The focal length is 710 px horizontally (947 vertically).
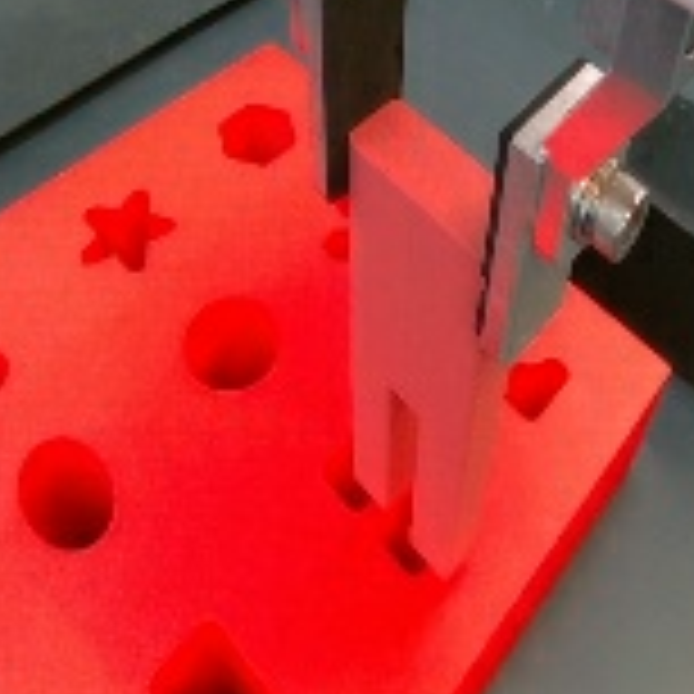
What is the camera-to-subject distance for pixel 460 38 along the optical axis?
1.498ft

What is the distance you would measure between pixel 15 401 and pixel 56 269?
4.8 centimetres

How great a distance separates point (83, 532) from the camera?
0.262 metres

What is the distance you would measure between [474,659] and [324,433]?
75mm

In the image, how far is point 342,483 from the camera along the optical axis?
0.247 metres

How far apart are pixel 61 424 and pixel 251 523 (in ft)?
0.236

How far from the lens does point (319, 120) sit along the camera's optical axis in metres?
0.142

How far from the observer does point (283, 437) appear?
24.0cm

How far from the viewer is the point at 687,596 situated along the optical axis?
0.868ft

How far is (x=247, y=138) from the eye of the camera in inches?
13.67

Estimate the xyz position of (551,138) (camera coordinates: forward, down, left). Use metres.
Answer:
(0.110, -0.024, -0.032)

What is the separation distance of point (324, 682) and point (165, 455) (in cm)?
7.9

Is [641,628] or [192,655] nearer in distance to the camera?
[192,655]

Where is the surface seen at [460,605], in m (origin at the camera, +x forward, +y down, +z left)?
(0.210, 0.058, -0.034)

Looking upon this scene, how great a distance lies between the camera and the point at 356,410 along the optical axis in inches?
7.65

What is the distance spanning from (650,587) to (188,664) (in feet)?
0.570

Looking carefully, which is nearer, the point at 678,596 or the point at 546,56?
the point at 678,596

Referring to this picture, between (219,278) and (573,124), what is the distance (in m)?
0.190

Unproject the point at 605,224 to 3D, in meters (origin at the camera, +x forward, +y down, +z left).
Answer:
(0.106, -0.014, -0.039)

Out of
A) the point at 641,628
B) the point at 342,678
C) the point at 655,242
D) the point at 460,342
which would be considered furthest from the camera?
the point at 655,242

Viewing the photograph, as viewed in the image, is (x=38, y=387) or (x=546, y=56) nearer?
(x=38, y=387)

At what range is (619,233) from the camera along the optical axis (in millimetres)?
106

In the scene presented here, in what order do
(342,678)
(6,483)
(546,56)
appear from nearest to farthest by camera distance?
(342,678) → (6,483) → (546,56)
